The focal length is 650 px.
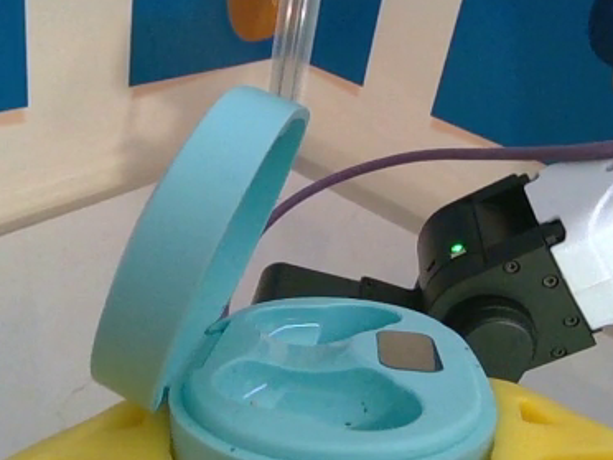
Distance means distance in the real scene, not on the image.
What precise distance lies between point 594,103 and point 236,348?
718 millimetres

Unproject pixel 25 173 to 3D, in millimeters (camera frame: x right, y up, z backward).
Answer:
(-300, 61, -697)

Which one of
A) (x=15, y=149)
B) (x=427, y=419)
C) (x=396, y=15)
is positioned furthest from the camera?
(x=396, y=15)

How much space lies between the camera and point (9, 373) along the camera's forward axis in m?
0.53

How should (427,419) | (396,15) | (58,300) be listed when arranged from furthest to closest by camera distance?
(396,15) > (58,300) > (427,419)

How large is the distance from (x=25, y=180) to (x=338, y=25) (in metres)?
0.46

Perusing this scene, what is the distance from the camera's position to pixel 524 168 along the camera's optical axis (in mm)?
778

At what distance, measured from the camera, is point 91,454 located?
0.08m

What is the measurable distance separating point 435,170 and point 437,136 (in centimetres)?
4.8

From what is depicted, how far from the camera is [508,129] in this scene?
780 millimetres

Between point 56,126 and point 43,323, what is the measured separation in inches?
9.04

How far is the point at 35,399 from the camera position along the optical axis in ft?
1.69

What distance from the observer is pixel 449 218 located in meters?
0.31

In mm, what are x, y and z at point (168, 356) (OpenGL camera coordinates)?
(-16, -14, -76)

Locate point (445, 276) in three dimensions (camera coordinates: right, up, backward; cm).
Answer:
(5.9, -1.9, -27.6)

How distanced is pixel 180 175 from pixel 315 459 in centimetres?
3.5

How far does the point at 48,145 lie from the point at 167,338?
690mm

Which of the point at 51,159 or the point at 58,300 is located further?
the point at 51,159

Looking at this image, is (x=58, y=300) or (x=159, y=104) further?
(x=159, y=104)

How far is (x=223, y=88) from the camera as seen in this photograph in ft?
2.89

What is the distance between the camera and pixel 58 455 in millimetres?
76

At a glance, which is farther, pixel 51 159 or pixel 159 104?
pixel 159 104

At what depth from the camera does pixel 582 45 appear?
27.28 inches
